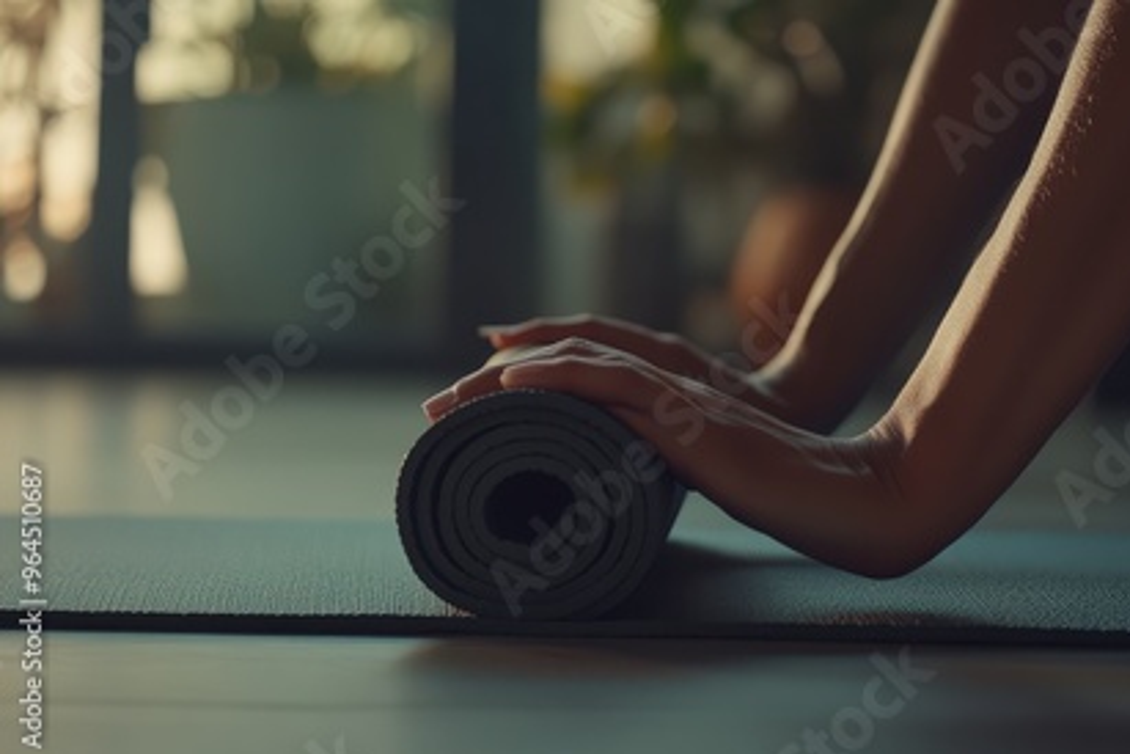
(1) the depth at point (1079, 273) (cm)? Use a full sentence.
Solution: The camera is separated from point (1079, 273) by 116.9 cm.
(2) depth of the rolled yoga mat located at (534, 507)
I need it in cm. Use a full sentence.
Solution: The z-distance from the camera to the rolled yoga mat located at (534, 507) is 128.4 cm.
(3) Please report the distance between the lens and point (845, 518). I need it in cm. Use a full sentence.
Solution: Point (845, 518) has a depth from the camera of 121.8 cm.
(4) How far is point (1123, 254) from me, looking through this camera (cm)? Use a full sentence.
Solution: Point (1123, 254) appears at a camera distance of 116.6 cm.
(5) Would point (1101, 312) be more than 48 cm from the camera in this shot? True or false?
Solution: True.
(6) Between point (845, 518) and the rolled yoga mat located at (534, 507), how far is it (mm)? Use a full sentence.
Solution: The Euclidean distance from the rolled yoga mat located at (534, 507) to point (845, 518) measures 140 mm.
